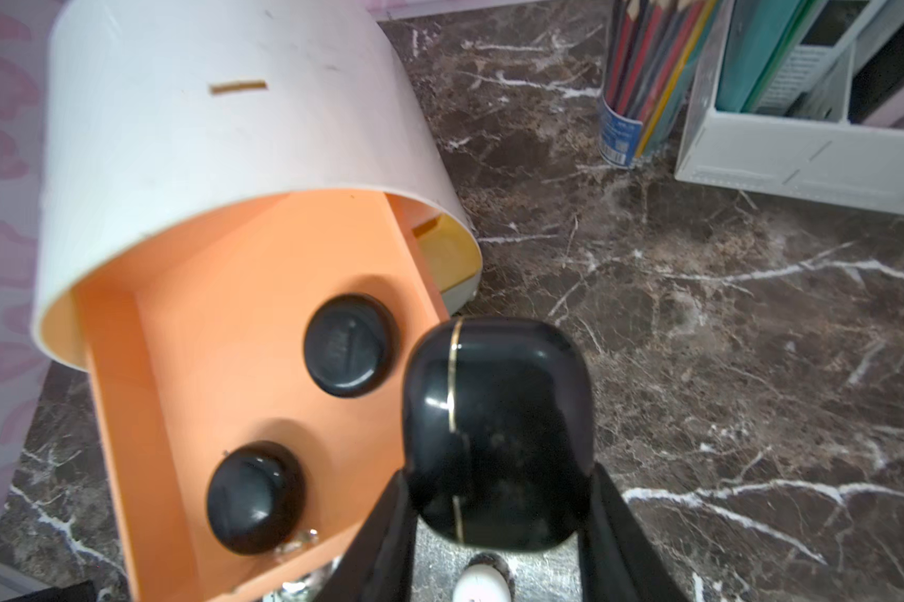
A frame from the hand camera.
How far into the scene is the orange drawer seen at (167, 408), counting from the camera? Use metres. 0.21 m
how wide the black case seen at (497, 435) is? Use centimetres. 4 cm
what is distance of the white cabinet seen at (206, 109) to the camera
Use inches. 6 in
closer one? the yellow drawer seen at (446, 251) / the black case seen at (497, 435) the black case
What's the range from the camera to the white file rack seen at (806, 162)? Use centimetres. 27 cm
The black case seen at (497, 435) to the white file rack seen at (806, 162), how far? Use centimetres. 34 cm
